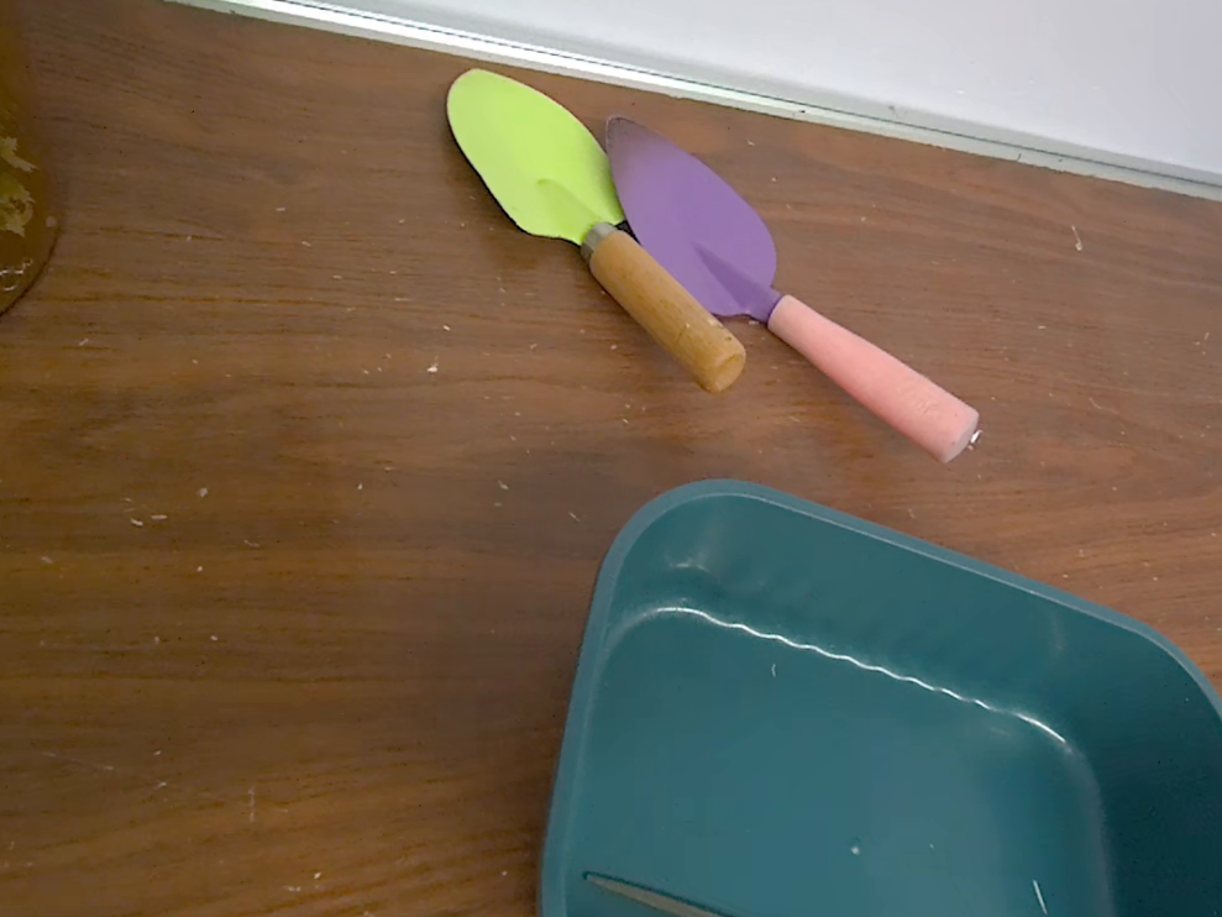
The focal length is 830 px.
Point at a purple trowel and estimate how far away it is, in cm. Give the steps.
Position in the image: (702, 231)
Opposite edges: (605, 143), (950, 460)
Size in pixels = √((950 − 605)² + (460 − 143)²) = 469 px
True size ≈ 21.0 cm
Depth = focal length × true size ÷ size in pixels = 830 × 21.0 ÷ 469 = 37.2 cm
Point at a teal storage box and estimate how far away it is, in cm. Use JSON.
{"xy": [884, 752], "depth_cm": 31.7}
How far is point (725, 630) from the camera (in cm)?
31.5
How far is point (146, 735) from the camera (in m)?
0.24
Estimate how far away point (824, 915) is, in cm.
28.6
